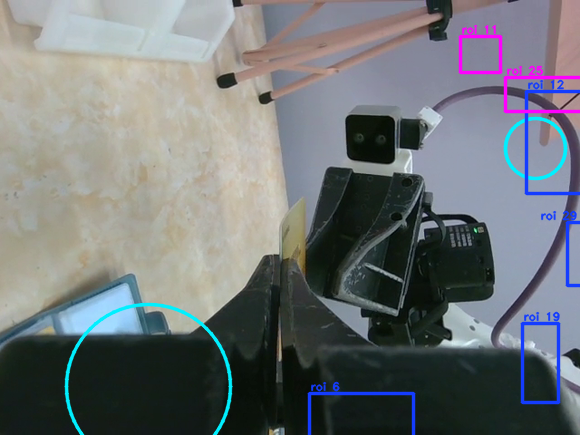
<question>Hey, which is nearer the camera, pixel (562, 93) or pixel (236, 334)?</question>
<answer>pixel (236, 334)</answer>
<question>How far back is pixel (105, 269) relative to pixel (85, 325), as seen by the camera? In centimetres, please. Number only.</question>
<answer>4.5</answer>
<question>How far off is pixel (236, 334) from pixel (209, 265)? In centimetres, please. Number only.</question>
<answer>43.5</answer>
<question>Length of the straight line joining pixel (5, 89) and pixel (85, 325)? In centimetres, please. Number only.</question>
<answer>18.0</answer>
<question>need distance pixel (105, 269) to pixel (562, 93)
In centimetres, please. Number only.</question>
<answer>59.5</answer>
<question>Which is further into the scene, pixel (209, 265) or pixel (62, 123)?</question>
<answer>pixel (209, 265)</answer>
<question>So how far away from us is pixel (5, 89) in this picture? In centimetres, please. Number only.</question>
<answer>26.8</answer>
